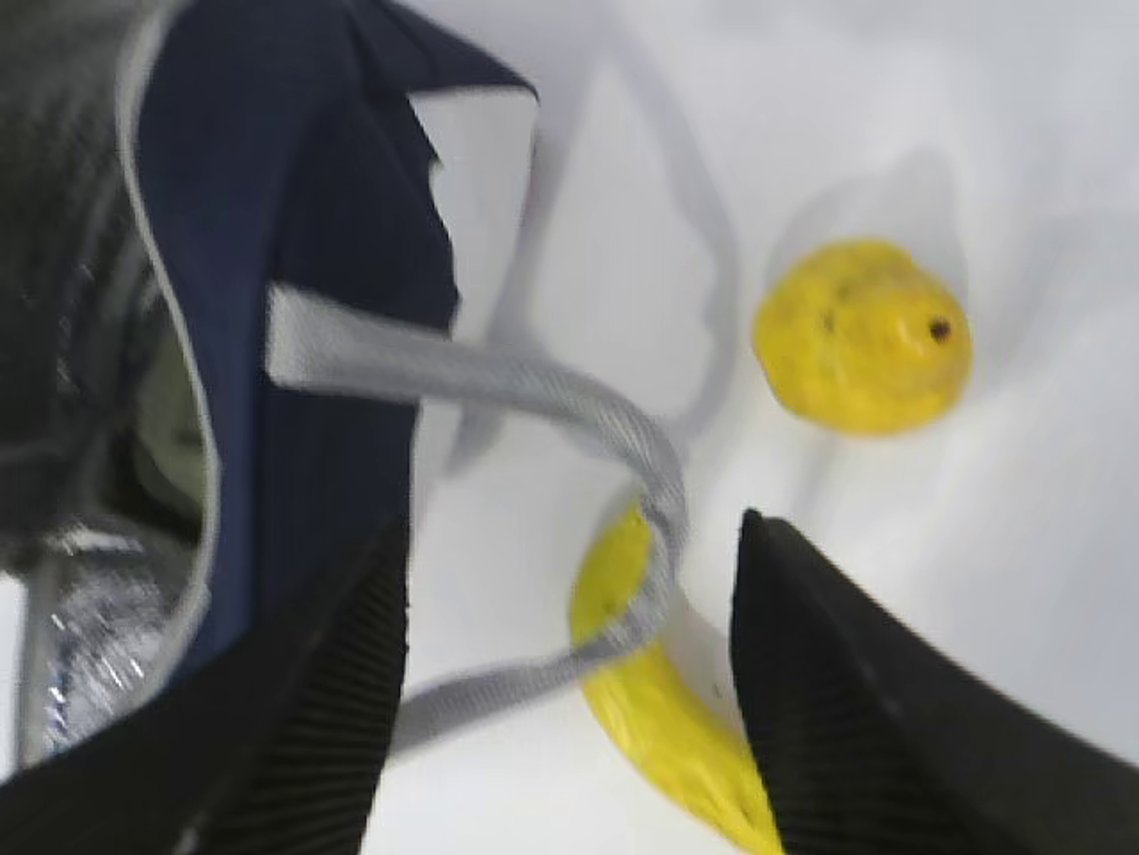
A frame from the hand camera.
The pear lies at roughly 27.3 cm from the camera.
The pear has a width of 6.6 cm.
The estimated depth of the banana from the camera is 31.0 cm.
